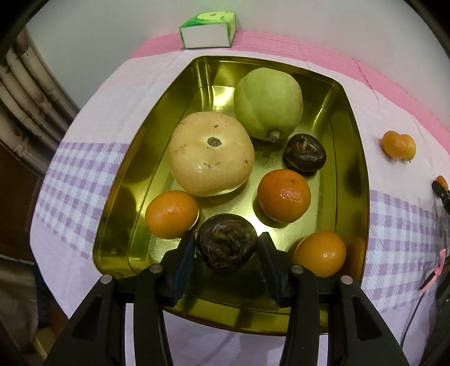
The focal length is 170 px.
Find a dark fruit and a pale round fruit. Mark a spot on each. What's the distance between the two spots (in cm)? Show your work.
Dark fruit: pixel (225, 238), depth ≈ 10.1 cm
Pale round fruit: pixel (211, 151), depth ≈ 10.8 cm
Offset across the image ≈ 5.4 cm
Depth offset = 10.8 - 10.1 = 0.7 cm
Distance = √(offset across the image² + depth offset²) = √(5.4² + 0.7²) = 5.4 cm
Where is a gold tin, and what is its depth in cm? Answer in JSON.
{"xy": [235, 300], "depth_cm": 11.4}
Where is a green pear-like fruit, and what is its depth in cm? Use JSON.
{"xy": [267, 95], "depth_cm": 11.7}
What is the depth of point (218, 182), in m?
0.108
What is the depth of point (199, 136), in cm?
11.3
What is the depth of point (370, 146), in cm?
15.9
